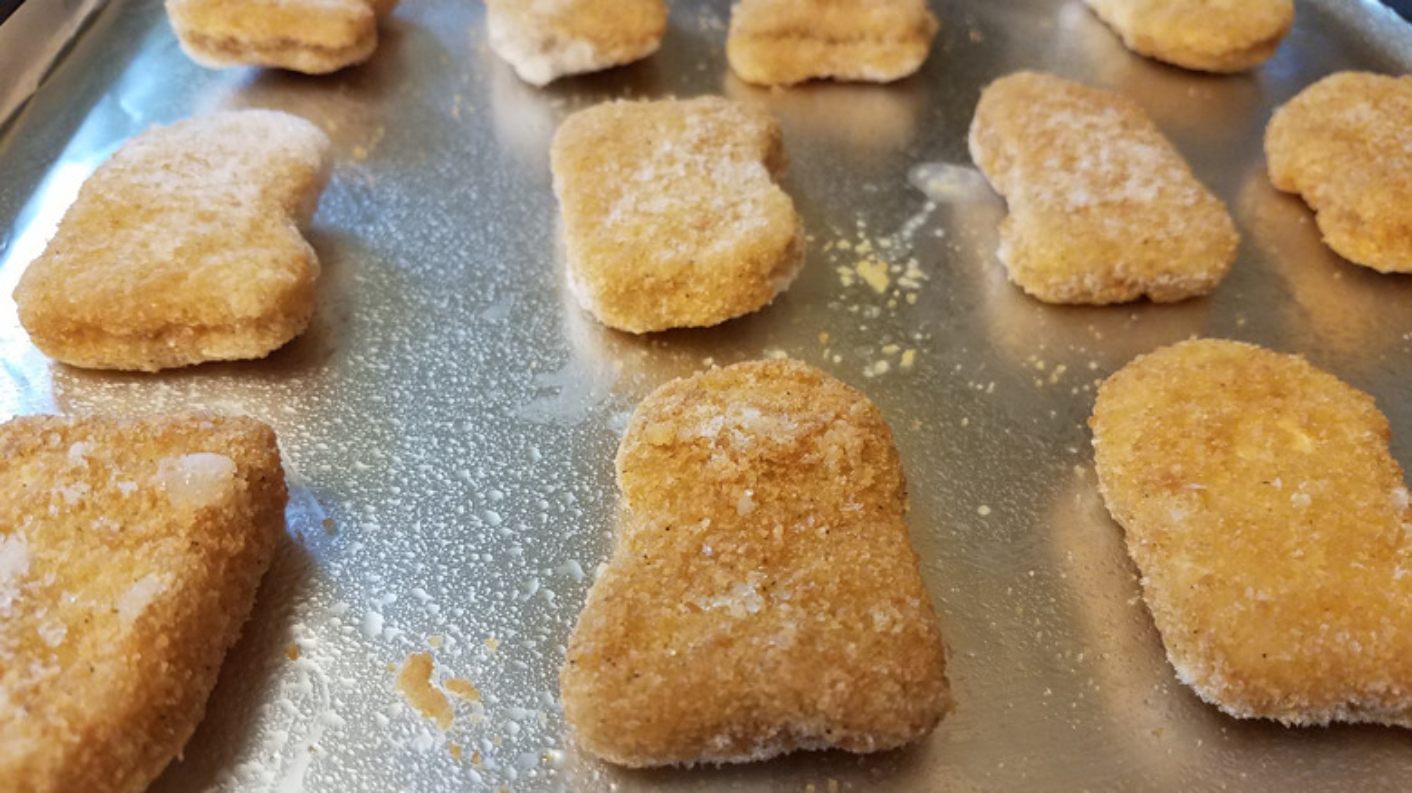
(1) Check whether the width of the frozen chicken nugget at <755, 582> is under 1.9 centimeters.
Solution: No.
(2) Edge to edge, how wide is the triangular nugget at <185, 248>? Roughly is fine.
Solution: 3 centimeters.
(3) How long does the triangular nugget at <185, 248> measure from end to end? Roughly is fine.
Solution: 5 centimeters.
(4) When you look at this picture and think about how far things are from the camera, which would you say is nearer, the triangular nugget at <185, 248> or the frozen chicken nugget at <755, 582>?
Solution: The frozen chicken nugget.
